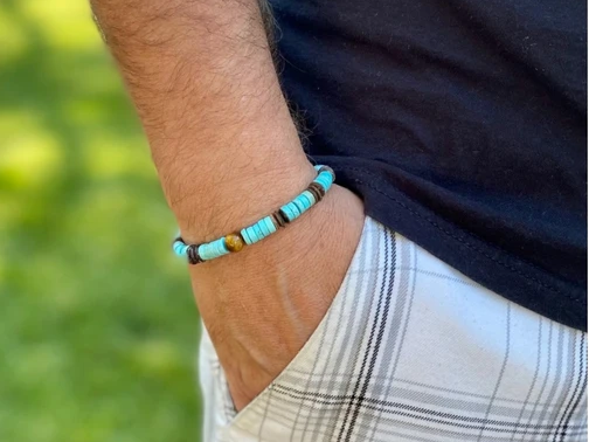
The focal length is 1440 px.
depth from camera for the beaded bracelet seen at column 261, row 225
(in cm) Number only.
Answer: 57.2
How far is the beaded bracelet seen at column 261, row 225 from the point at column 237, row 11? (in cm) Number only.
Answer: 8.7
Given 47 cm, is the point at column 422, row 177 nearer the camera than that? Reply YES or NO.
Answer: NO
